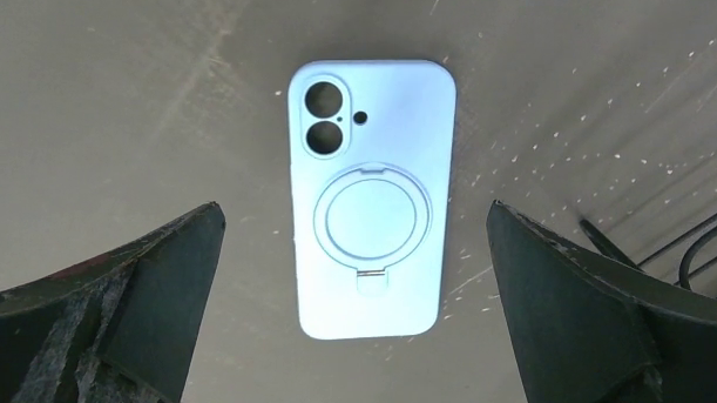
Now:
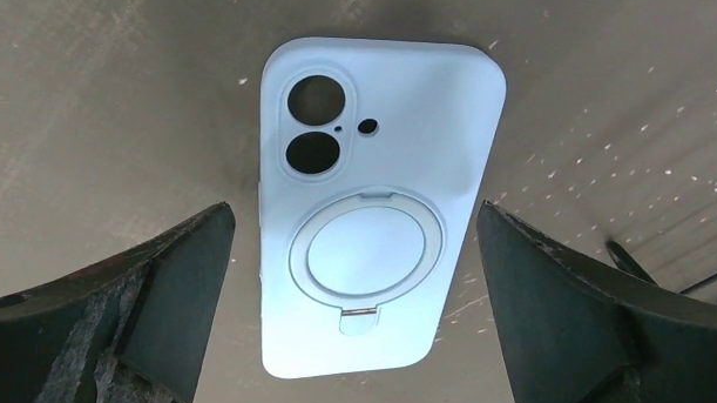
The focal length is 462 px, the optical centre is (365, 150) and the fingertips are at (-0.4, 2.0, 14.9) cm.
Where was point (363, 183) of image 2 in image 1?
[361, 160]
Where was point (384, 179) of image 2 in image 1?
[376, 156]
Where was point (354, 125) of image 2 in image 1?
[350, 116]
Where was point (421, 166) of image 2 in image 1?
[402, 145]
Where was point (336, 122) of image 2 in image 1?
[338, 114]
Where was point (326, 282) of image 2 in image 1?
[343, 245]
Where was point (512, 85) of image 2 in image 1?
[464, 87]
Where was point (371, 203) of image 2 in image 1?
[369, 177]
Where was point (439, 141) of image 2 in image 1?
[413, 127]
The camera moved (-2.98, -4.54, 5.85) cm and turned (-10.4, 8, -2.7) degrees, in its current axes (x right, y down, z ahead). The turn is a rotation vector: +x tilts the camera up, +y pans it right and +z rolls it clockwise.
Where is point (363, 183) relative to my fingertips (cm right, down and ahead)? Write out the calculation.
Match in image 1: (361, 160)
Lens distortion: small
Corrected for the turn = (361, 160) rotated by (10.4, -8, 2.7) degrees = (297, 73)
Shift in y = 73 - 183 = -110 px
Pixels from centre = 73 - 150 = -77 px
Depth = (focal length * move down - pixels from centre * move ahead) / shift = (462 * (-4.54) - (-77) * 5.85) / (-110) = (-2097.48 - (-450.45)) / (-110) = -1647.03 / (-110) = 15.0 cm
Right of the camera = (x - centre x) * depth / focal length = (363 - 365) * 15.0 / 462 = -0.1 cm
Down from the camera = (y - centre y) * depth / focal length = (183 - 150) * 15.0 / 462 = 1.1 cm
From the fingertips = (right, down, depth) - fingertips = (-0.1, 1.1, 15.0) - (-0.4, 2.0, 14.9) = (0.3, -0.9, 0.1) cm
Between the fingers? maybe
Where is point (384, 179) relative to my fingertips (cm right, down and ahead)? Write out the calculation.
Match in image 1: (376, 156)
Lens distortion: small
Corrected for the turn = (376, 156) rotated by (10.4, -8, 2.7) degrees = (312, 70)
Shift in y = 70 - 179 = -109 px
Pixels from centre = 70 - 150 = -80 px
Depth = (focal length * move down - pixels from centre * move ahead) / shift = (462 * (-4.54) - (-80) * 5.85) / (-109) = (-2097.48 - (-468)) / (-109) = -1629.48 / (-109) = 14.9 cm
Right of the camera = (x - centre x) * depth / focal length = (384 - 365) * 14.9 / 462 = 0.6 cm
Down from the camera = (y - centre y) * depth / focal length = (179 - 150) * 14.9 / 462 = 0.9 cm
From the fingertips = (right, down, depth) - fingertips = (0.6, 0.9, 14.9) - (-0.4, 2.0, 14.9) = (1.0, -1.1, 0.0) cm
Between the fingers? maybe
